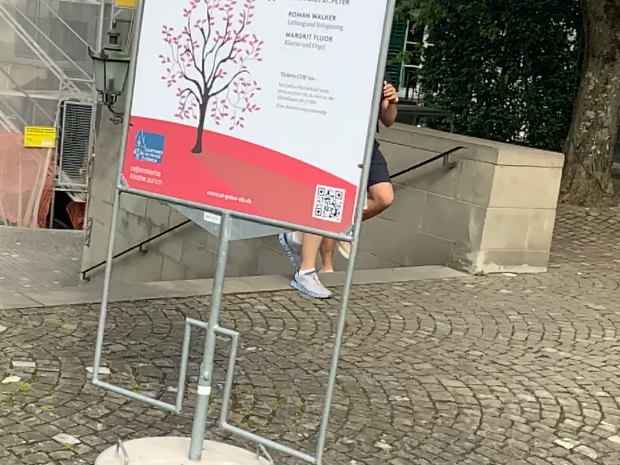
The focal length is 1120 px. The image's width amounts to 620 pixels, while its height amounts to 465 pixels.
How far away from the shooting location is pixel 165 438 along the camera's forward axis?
12.5 feet

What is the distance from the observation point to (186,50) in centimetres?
362

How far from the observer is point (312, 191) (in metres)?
3.40

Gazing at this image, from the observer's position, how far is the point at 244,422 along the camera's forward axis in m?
4.20

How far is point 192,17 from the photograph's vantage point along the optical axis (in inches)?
142

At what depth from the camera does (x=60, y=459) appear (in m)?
3.63

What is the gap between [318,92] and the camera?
3.36 metres

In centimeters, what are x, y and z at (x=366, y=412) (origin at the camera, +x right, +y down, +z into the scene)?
(22, 73, 455)

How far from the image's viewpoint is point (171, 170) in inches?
143

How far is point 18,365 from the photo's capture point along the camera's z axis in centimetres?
446
